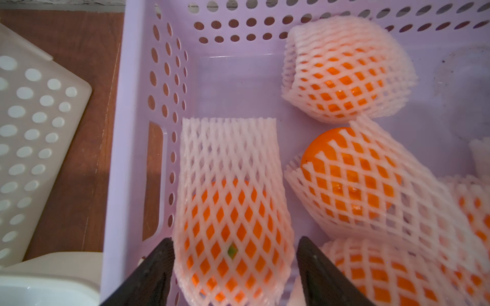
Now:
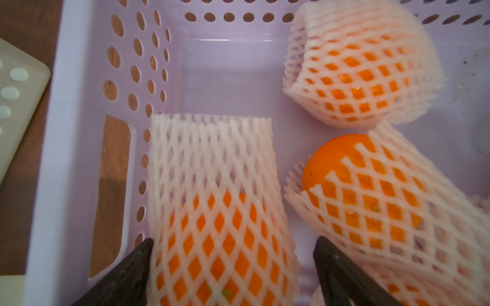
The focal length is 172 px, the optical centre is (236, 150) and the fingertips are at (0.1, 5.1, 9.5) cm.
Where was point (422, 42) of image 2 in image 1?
[391, 50]
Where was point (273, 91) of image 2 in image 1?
[274, 97]
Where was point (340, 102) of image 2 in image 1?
[328, 102]
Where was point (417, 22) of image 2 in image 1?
[387, 35]
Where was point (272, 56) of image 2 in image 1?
[271, 68]
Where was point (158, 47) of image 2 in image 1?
[179, 66]
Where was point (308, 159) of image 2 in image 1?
[305, 150]
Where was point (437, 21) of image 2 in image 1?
[412, 29]
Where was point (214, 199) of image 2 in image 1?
[237, 179]
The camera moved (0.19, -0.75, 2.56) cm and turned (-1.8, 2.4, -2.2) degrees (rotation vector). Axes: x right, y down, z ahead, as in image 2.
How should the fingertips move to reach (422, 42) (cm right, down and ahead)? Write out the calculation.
Match in image 1: (391, 50)
Lens distortion: small
Corrected for the turn = (391, 50) rotated by (1.8, -2.4, 2.2) degrees = (385, 52)
Parallax in x = 385 - 422 = -37 px
Pixels from centre = 385 - 236 = 149 px
Depth = (focal length * move right - pixels from centre * move ahead) / parallax = (172 * 0.19 - 149 * 2.56) / (-37) = (32.68 - 381.44) / (-37) = -348.76 / (-37) = 9.4 cm
Right of the camera: about 10.2 cm
Down from the camera: about -5.5 cm
From the fingertips = (right, down, depth) - fingertips = (10.2, -5.5, 9.4) - (0.1, 5.1, 9.5) = (10.1, -10.6, -0.1) cm
If I closed now, would that point be between the fingertips? no
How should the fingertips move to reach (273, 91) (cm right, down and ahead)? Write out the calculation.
Match in image 1: (274, 97)
Lens distortion: small
Corrected for the turn = (274, 97) rotated by (1.8, -2.4, 2.2) degrees = (269, 93)
Parallax in x = 269 - 273 = -4 px, too small to triangulate
Depth: about 14.1 cm
Right of the camera: about 3.1 cm
Down from the camera: about -4.5 cm
From the fingertips = (right, down, depth) - fingertips = (3.1, -4.5, 14.1) - (0.1, 5.1, 9.5) = (3.0, -9.6, 4.6) cm
If I closed now, would that point be between the fingertips? no
